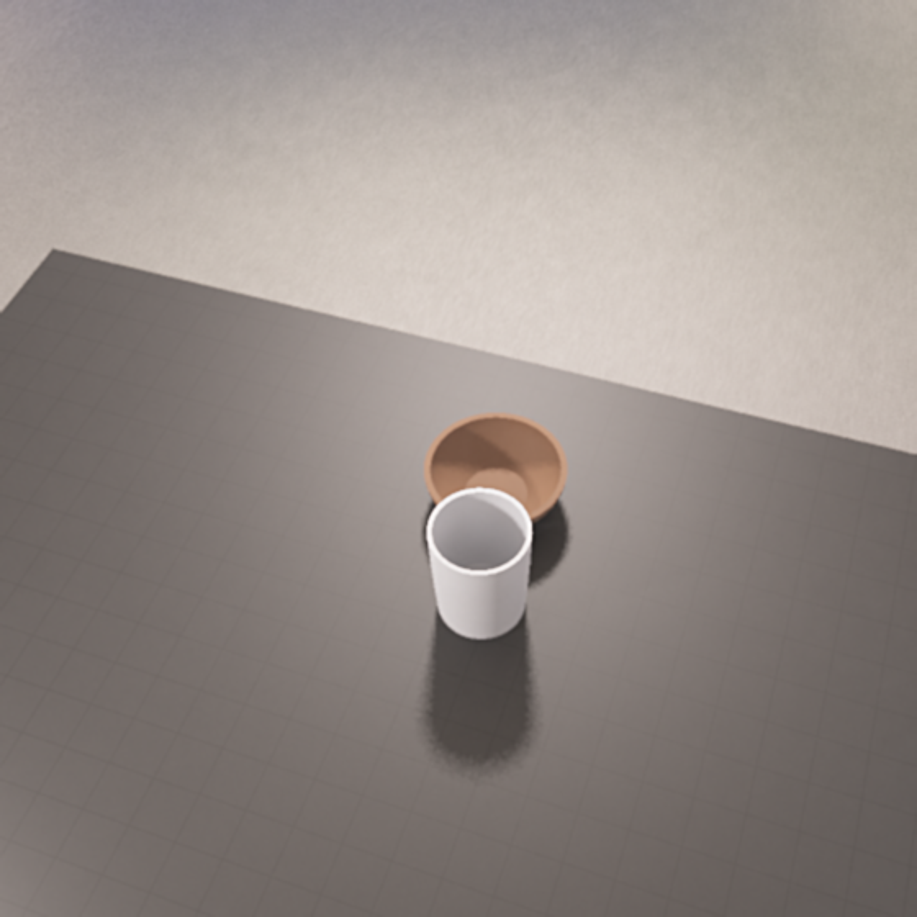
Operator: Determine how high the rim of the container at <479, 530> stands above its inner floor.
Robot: 9.0 cm
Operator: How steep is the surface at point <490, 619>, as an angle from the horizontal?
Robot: 87°
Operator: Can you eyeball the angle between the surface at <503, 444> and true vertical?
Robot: 45°
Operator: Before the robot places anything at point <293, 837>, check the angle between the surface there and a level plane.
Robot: 0°
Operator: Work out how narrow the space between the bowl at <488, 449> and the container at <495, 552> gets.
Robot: 0.7 cm
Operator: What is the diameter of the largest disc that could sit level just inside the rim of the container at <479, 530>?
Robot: 6.8 cm
